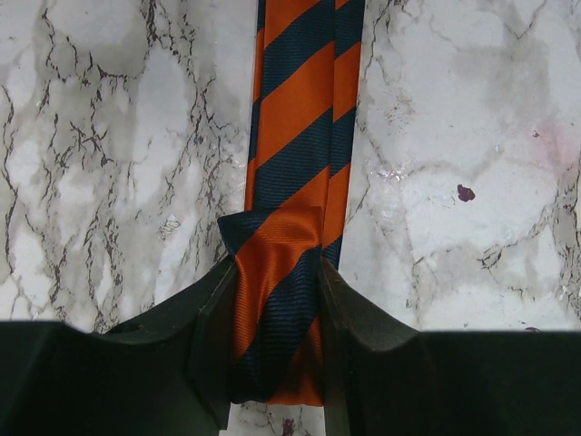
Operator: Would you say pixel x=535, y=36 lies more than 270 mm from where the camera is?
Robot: no
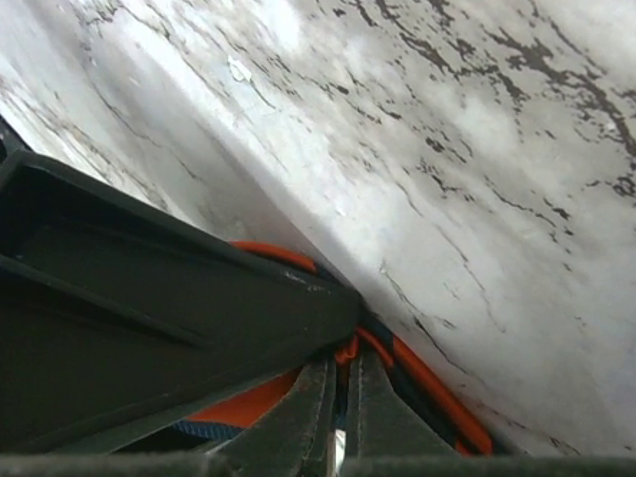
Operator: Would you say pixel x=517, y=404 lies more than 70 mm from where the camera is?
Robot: yes
